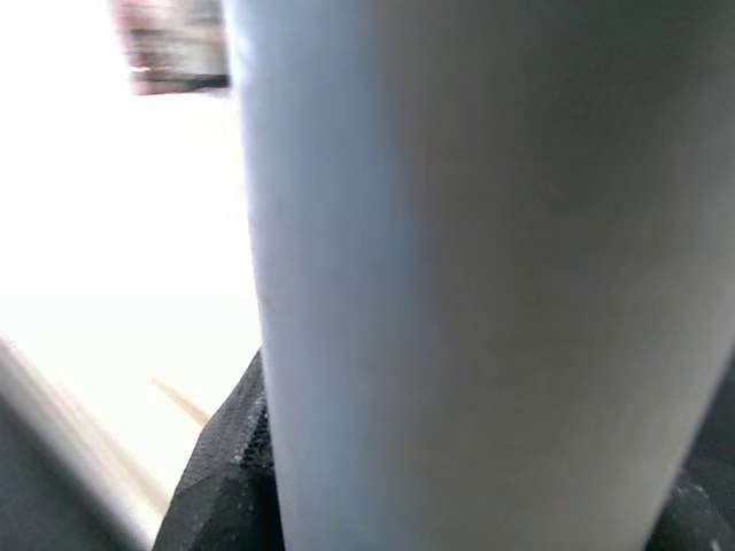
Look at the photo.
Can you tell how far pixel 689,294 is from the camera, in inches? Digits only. 1.8
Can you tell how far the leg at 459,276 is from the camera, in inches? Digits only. 1.7
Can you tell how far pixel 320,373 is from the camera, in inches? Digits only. 2.0
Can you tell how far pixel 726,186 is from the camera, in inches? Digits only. 1.6
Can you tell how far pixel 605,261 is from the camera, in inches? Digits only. 1.6
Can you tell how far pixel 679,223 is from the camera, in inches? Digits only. 1.6
